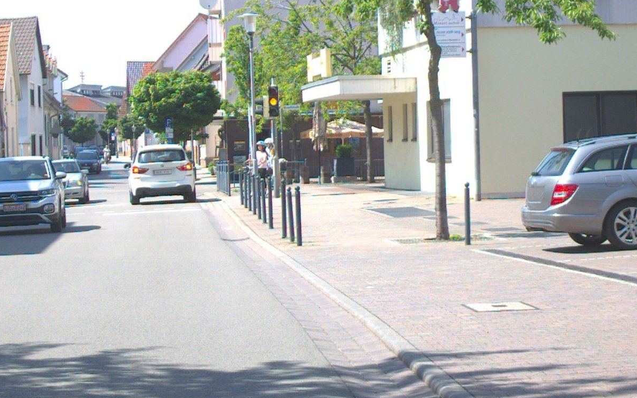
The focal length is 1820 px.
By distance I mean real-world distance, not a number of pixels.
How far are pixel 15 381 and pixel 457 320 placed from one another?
4.33 meters

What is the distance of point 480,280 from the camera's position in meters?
18.7

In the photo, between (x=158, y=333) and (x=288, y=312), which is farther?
(x=288, y=312)

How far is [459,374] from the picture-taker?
1139cm

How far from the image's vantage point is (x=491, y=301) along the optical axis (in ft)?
51.8

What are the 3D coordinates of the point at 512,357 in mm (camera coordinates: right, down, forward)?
(1305, 1060, 12352)

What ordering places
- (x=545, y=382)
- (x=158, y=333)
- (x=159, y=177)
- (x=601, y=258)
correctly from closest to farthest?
(x=545, y=382), (x=158, y=333), (x=601, y=258), (x=159, y=177)

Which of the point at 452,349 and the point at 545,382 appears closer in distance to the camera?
the point at 545,382

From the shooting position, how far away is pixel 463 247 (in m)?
24.4

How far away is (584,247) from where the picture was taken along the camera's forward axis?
23334 millimetres

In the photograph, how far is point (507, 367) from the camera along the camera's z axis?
11.7 metres

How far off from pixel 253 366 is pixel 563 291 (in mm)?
5364

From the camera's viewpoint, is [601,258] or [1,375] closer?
[1,375]

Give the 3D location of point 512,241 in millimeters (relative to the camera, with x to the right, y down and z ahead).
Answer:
(2688, 589, 25461)

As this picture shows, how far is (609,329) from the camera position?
1370cm

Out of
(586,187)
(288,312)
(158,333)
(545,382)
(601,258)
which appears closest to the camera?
(545,382)

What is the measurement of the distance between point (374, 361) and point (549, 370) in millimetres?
1641

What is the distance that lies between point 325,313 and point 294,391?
4957 millimetres

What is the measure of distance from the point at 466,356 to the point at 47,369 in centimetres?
282

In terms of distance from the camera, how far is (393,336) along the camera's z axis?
13919 mm

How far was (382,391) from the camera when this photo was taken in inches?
441

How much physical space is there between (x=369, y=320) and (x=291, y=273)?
635cm

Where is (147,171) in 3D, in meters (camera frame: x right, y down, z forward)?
(-4.60, -0.74, 49.02)
